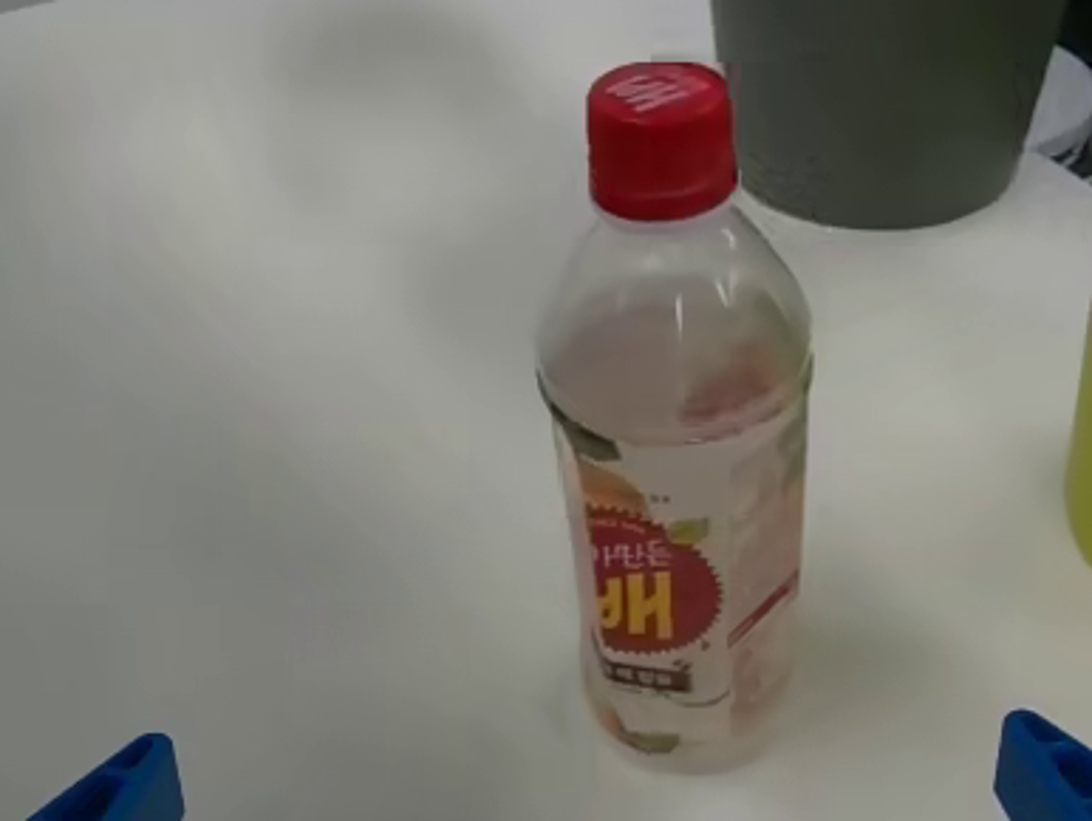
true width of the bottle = 6.2 cm
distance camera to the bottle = 25.0 cm
